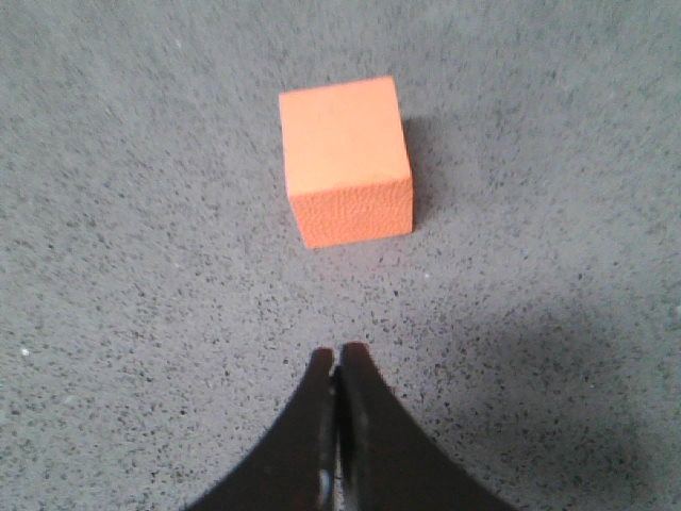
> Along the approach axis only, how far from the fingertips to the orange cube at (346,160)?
Approx. 147 mm
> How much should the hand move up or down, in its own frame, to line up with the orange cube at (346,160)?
21 mm up
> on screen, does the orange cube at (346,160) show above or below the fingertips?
Above
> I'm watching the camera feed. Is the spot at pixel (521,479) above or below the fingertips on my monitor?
Below
